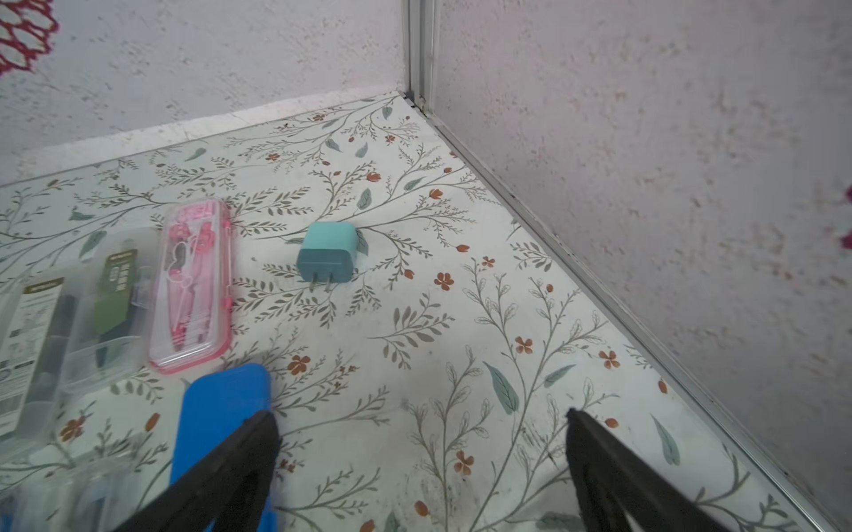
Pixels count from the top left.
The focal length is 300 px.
Query: Measure the width of the case seen at (x=191, y=335) from the image.
Result: 0.060 m
Query: Tell me the distance from the camera to the case seen at (x=191, y=335).
Result: 0.217 m
